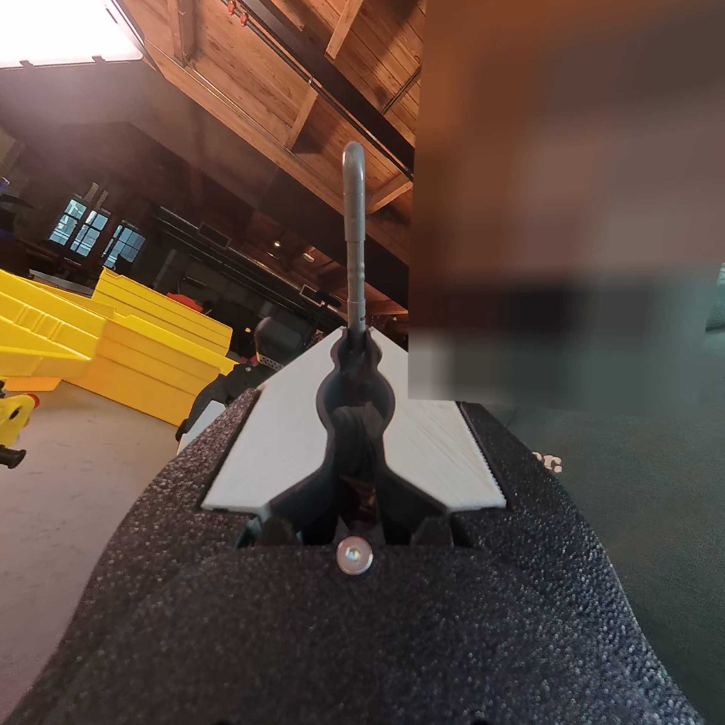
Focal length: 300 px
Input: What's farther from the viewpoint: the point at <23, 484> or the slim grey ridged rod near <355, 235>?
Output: the point at <23, 484>
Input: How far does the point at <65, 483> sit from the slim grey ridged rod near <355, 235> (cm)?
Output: about 28.5 centimetres
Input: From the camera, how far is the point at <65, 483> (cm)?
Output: about 22.9 centimetres
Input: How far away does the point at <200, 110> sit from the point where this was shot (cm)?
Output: about 347.8 centimetres
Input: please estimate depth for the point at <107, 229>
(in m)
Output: about 4.374 metres
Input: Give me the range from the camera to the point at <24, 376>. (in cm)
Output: about 30.8 centimetres
